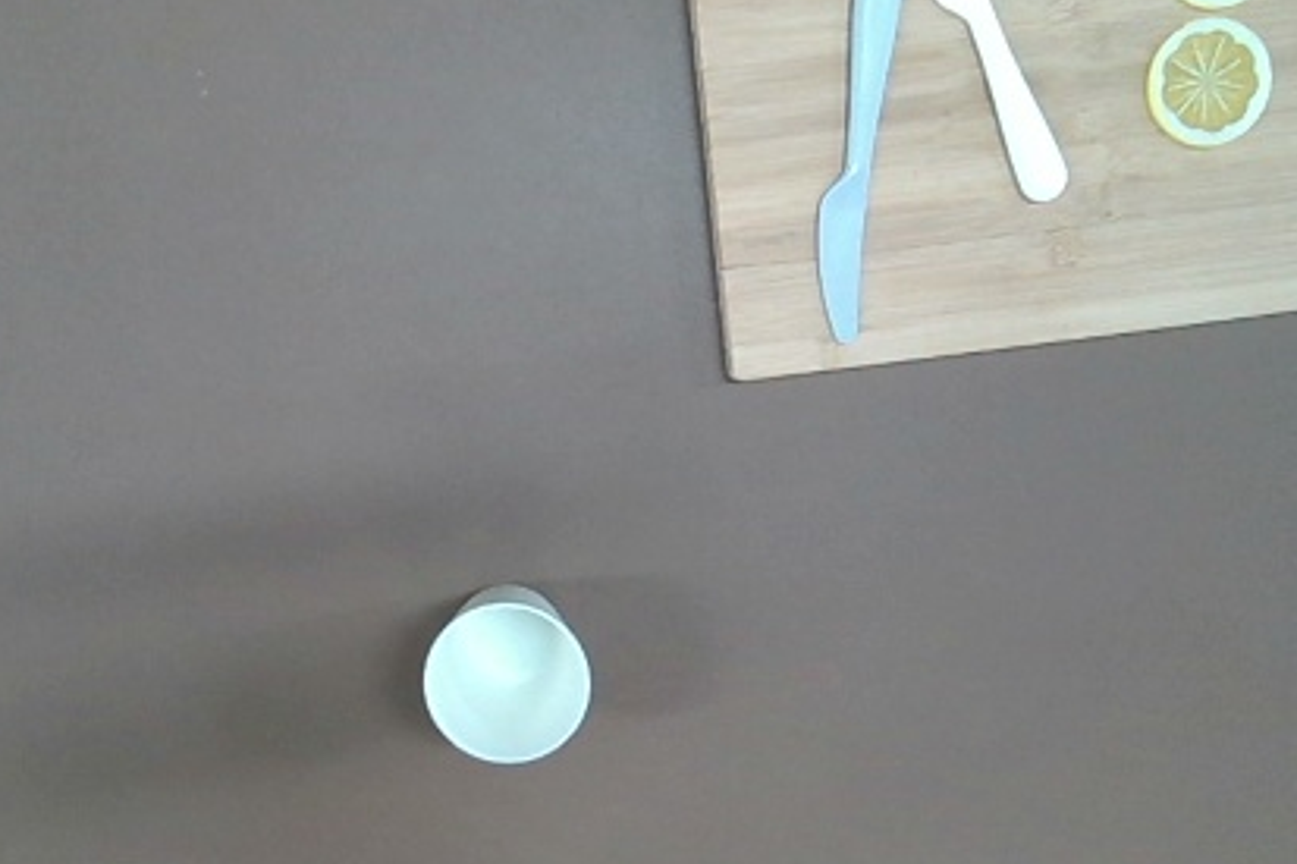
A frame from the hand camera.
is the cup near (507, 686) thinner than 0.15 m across Yep
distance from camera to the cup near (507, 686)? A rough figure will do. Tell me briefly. Depth: 0.57 m.
